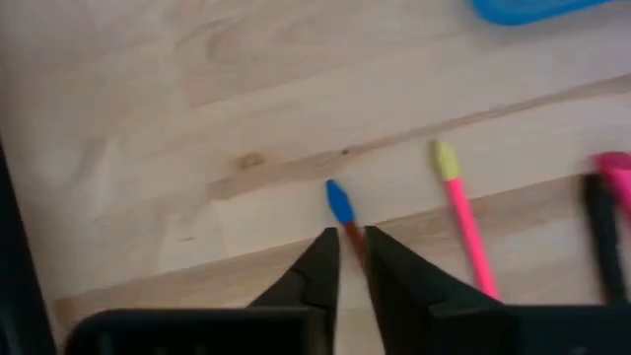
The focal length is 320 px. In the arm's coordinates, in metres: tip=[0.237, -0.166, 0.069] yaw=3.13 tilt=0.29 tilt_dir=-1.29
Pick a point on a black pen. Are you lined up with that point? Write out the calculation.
Black pen: at (601, 232)
Spot straight below the gripper: (347, 202)
Offset right in the image ≈ 0.141 m
Offset up in the image ≈ -0.014 m
Image right, in the arm's axes = (cos(yaw), sin(yaw)) = (cos(3.13), sin(3.13)) = (-1.000, 0.012)
Image up, in the arm's axes = (-sin(yaw), cos(yaw)) = (-0.012, -1.000)
Move = offset right × image right + offset up × image up = 0.141 × (-1.000, 0.012) + (-0.014) × (-0.012, -1.000) = (-0.141, 0.016) m
New position = tip + move = (0.237, -0.166) + (-0.141, 0.016) = (0.096, -0.150) m
Length of the move = √((-0.141)² + 0.016²) = 0.142 m
Lined up (within 0.02 m)? 0.142 ≥ 0.02, so no
